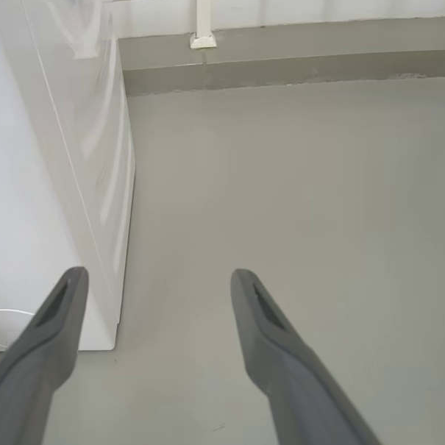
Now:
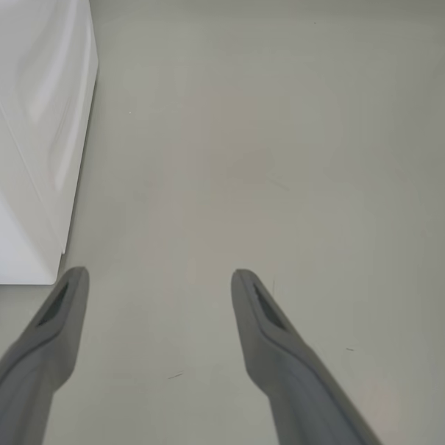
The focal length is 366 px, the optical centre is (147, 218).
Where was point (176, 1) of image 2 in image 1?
[196, 106]
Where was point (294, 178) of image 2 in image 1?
[309, 254]
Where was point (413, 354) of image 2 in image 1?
[428, 406]
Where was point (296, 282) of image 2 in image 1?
[319, 345]
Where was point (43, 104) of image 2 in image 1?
[107, 207]
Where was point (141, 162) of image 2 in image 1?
[178, 244]
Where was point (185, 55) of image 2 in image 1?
[208, 151]
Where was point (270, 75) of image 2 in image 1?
[281, 165]
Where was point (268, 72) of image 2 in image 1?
[279, 163]
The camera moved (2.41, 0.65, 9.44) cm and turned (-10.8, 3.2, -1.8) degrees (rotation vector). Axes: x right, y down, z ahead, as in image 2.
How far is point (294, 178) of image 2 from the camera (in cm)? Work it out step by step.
In image 1: (309, 254)
Lens distortion: small
Corrected for the turn = (309, 254) rotated by (10.8, -3.2, 1.8) degrees = (285, 189)
Parallax in y = 189 − 178 = 11 px
Pixels from centre = 189 − 218 = -29 px
Depth = (focal length × move down − pixels from centre × move ahead) ÷ parallax = (366 × 0.65 − (-29) × 9.44) ÷ 11 = (237.9 − (-273.76)) ÷ 11 = 511.66 ÷ 11 = 46.5 cm
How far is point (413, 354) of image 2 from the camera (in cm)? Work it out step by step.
In image 1: (428, 406)
Lens distortion: too large to triangulate
Estimated depth ≈ 33.8 cm
